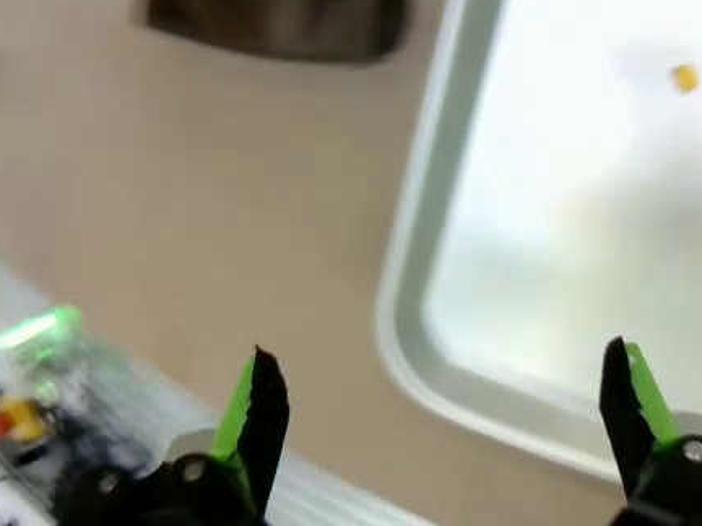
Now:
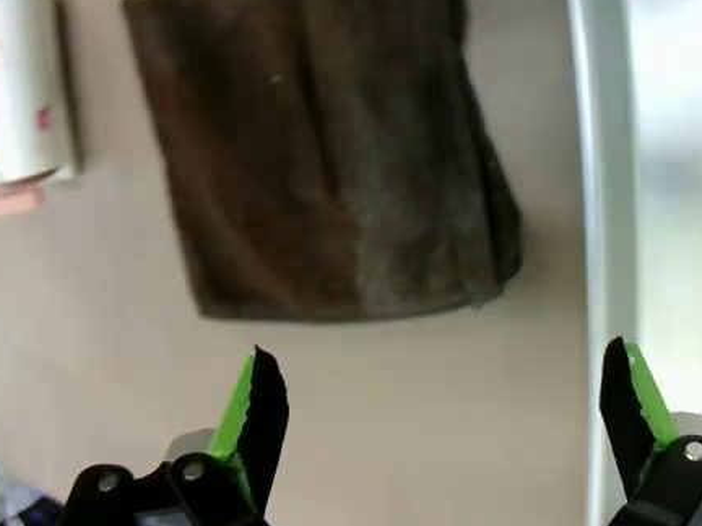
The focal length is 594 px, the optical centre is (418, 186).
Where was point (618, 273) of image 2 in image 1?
[465, 56]
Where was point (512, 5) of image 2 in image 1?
out of view
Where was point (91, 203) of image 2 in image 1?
out of view
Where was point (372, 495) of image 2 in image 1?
[211, 237]
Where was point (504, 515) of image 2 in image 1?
[313, 285]
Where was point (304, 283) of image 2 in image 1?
[228, 14]
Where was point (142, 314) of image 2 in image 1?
[88, 28]
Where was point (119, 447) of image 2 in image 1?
[16, 159]
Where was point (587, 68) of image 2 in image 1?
out of view
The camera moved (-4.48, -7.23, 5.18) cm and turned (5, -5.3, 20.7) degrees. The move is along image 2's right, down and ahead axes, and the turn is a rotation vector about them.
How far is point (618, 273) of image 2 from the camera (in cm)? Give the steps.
In image 1: (465, 56)
Lens distortion: too large to triangulate
Estimated depth ≈ 19.9 cm
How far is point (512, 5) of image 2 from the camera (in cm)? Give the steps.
In image 1: out of view, so can't triangulate
Estimated depth ≈ 20.8 cm
